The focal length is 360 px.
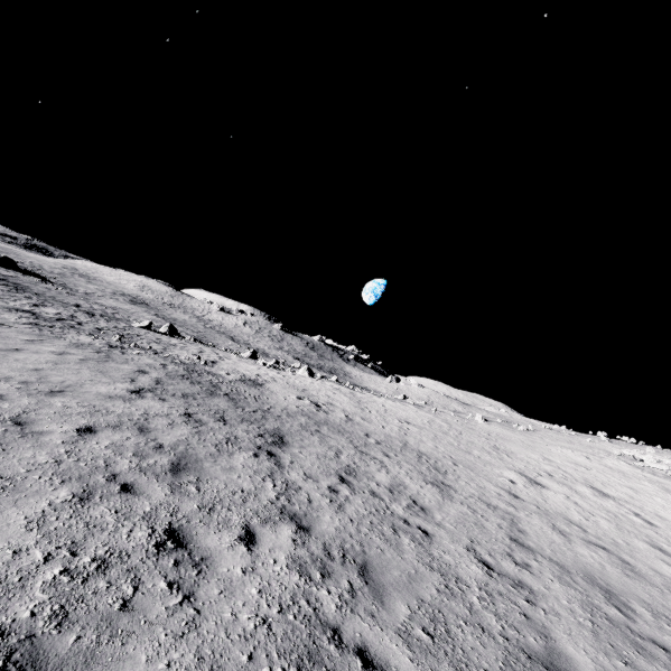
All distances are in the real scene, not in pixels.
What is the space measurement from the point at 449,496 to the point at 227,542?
7368 millimetres

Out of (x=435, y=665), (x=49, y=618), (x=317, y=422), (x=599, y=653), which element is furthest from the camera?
(x=317, y=422)

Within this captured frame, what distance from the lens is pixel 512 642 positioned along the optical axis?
5.00 metres

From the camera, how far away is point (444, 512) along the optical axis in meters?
9.06

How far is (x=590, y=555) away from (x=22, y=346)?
17.8 metres

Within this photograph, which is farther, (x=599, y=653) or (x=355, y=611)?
(x=599, y=653)

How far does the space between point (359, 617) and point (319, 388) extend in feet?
71.5

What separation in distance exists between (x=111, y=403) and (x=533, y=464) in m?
17.7

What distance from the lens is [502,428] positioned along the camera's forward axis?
25.0 metres

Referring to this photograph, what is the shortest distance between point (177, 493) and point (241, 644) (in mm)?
2904

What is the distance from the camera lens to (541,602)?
6244 millimetres

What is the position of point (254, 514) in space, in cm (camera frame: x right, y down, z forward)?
(-136, 306, 609)

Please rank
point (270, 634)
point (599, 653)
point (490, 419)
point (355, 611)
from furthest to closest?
1. point (490, 419)
2. point (599, 653)
3. point (355, 611)
4. point (270, 634)

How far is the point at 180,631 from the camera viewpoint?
3.53m

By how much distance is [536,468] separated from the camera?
53.8 ft

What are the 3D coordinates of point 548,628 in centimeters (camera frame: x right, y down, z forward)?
(331, 458, 554)

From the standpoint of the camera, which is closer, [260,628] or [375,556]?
[260,628]

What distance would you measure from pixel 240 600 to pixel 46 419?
5.48 metres

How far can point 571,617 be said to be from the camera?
19.8ft

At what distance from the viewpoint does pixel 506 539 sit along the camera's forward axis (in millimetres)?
8524

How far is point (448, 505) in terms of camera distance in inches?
379

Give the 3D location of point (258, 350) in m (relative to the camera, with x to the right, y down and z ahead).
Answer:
(-15.83, 3.23, 73.69)

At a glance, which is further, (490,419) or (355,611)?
(490,419)
